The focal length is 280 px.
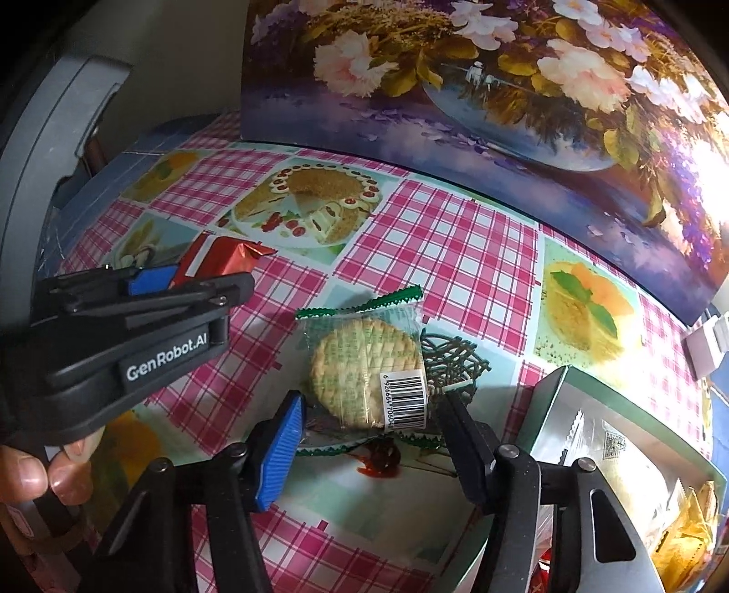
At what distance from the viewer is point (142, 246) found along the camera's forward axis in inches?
7.54

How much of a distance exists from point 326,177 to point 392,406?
20.5 centimetres

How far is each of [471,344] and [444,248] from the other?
0.234 ft

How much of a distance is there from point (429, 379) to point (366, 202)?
0.144 meters

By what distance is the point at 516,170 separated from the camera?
0.613 ft

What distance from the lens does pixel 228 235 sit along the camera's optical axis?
0.191 m

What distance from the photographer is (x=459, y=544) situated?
0.320 ft

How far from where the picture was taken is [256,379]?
13.9cm

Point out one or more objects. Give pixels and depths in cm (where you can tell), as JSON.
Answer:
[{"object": "clear green-edged biscuit packet", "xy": [365, 370]}, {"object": "green-rimmed box", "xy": [638, 424]}, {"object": "red packet", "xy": [219, 260], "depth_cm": 14.4}, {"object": "checked tablecloth", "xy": [433, 237], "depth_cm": 18.8}]

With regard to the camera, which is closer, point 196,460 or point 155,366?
point 155,366

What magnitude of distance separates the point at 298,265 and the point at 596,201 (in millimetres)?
248

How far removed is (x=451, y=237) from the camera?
0.189 metres

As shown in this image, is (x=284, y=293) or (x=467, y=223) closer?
(x=284, y=293)

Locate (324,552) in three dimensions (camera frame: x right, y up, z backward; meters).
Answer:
(-0.021, -0.108, -0.097)

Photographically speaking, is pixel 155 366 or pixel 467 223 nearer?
pixel 155 366

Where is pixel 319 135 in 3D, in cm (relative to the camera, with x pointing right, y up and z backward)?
(-5.2, 19.3, -24.3)

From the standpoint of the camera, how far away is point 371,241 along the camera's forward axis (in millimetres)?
185

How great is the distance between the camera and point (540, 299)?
6.50 inches
